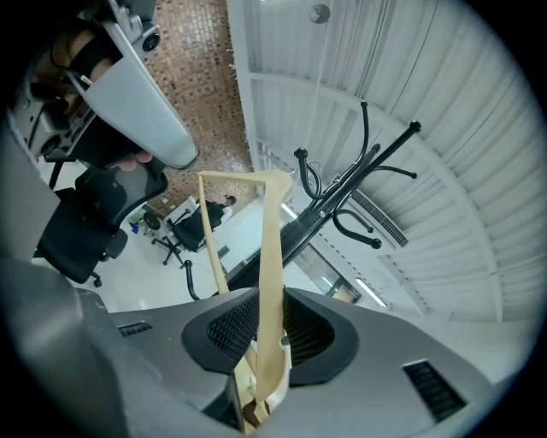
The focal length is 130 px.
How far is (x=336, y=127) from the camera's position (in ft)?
7.827

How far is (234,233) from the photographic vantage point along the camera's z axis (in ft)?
23.420

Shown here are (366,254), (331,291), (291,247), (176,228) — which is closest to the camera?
(291,247)

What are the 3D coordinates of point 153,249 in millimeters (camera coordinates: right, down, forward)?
(-2926, 802, 2487)

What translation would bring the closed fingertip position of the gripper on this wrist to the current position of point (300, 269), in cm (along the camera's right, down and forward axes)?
(147.8, 278.2, 661.0)

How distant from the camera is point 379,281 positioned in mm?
4446

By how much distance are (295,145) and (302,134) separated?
1.755 ft

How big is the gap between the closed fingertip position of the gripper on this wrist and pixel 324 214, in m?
0.374

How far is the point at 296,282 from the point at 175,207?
6.493 meters

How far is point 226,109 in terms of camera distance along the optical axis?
2.839 meters

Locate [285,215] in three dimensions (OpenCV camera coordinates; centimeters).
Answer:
(75.6, -8.6, 774.4)

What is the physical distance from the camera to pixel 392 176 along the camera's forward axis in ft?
6.799

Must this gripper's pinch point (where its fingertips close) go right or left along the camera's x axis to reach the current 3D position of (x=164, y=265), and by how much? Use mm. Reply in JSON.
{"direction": "left", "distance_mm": 2631}

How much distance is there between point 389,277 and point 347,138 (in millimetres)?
5108

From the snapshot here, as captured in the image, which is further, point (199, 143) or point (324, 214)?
point (199, 143)

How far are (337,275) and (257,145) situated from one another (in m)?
7.546

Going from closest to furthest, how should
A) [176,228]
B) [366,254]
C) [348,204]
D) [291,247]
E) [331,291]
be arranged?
[291,247] < [176,228] < [348,204] < [366,254] < [331,291]

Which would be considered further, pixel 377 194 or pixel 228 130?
pixel 228 130

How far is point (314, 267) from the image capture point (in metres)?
6.760

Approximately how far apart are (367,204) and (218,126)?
172.14 inches

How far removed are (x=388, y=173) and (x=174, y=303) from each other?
16.886 feet

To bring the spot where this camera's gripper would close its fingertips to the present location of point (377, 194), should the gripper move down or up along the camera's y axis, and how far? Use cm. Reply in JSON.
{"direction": "up", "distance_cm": 58.2}

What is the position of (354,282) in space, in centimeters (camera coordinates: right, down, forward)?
(430.0, 351.0, 586.4)

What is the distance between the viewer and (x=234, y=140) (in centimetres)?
388.4

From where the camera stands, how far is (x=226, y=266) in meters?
6.493

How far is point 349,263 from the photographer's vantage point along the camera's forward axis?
582.6 cm
